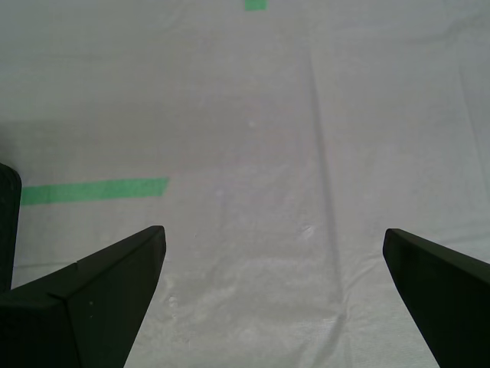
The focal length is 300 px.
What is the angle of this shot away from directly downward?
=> 12°.
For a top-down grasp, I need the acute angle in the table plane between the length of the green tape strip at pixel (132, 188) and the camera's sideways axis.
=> 5°.
